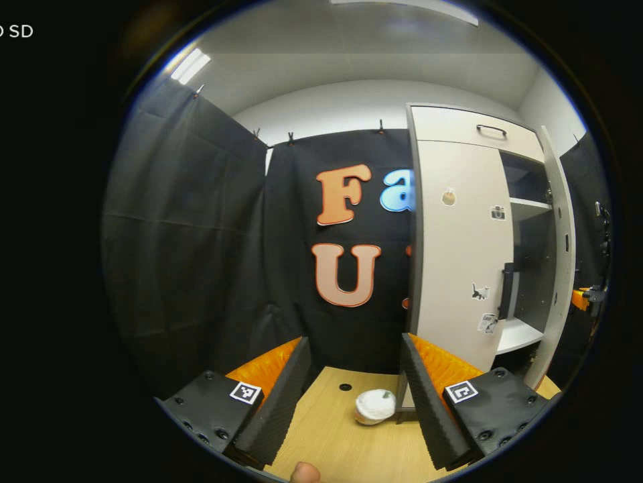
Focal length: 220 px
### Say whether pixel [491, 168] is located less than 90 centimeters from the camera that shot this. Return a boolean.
True

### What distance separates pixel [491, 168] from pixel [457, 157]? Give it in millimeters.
I'd say 102 millimeters.

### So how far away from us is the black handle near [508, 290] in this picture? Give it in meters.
Approximately 0.34 meters.

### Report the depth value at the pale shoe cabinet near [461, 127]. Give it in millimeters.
Approximately 409 millimeters.

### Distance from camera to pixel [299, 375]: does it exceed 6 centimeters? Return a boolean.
True

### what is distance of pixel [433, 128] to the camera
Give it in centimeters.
Depth: 43 centimeters.

